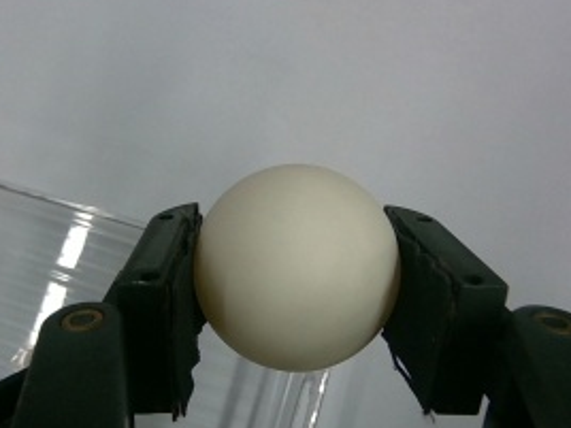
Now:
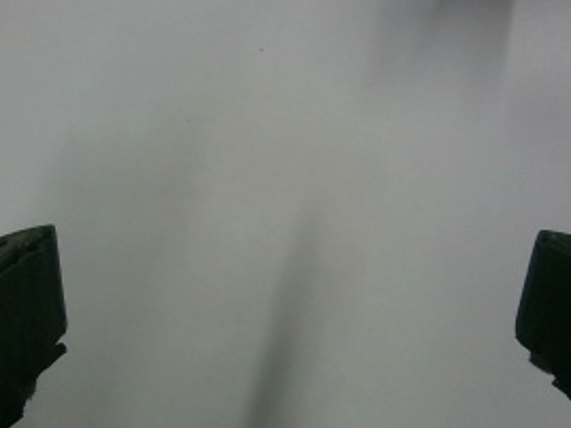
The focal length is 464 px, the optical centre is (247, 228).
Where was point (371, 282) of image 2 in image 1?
[463, 74]
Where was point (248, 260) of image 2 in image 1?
[371, 55]
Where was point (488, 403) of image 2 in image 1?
[541, 161]
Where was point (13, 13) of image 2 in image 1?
out of view
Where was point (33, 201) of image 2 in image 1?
[203, 5]
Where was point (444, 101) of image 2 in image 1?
out of view
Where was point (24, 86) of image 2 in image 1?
out of view
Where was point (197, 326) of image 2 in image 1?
[334, 101]
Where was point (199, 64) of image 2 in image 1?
out of view
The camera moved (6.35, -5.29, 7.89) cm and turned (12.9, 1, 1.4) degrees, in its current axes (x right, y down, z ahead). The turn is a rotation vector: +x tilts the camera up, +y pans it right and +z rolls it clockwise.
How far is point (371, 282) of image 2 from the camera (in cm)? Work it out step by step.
In image 1: (463, 74)
Lens distortion: small
With the camera's turn undone = (463, 74) rotated by (-12.9, -1, -1.4) degrees = (441, 180)
Parallax in y = 180 - 282 = -102 px
Pixels from centre = 180 - 228 = -48 px
Depth = (focal length × move down - pixels from centre × move ahead) / parallax = (464 × (-5.29) - (-48) × 7.89) / (-102) = (-2454.56 - (-378.72)) / (-102) = -2075.84 / (-102) = 20.4 cm
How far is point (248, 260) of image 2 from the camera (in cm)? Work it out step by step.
In image 1: (371, 55)
Lens distortion: small
With the camera's turn undone = (371, 55) rotated by (-12.9, -1, -1.4) degrees = (353, 164)
Parallax in x = 353 - 248 = 105 px
Pixels from centre = 353 - 247 = 106 px
Depth = (focal length × move right - pixels from centre × move ahead) / parallax = (464 × 6.35 - 106 × 7.89) / 105 = (2946.4 - 836.34) / 105 = 2110.06 / 105 = 20.1 cm
